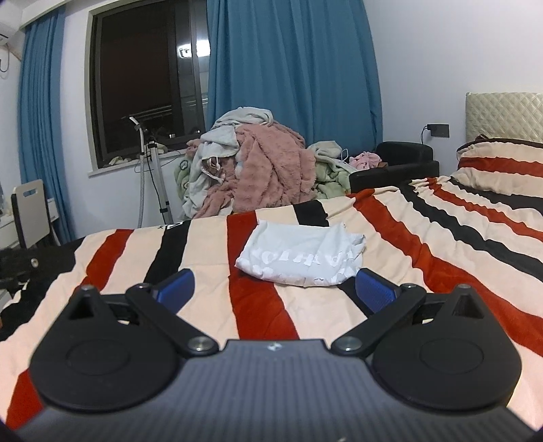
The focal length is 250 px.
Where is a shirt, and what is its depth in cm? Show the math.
Position in the image: (302, 258)
Endpoints: (241, 251), (362, 256)
Apparent span = √((362 - 241)² + (256 - 251)²) = 121 px
Real span ≈ 26.5 cm
Depth = focal length · real span / apparent span = 250 · 26.5 / 121 = 54.8 cm
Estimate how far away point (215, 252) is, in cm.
58.2
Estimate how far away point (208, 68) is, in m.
1.71
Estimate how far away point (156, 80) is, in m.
1.64
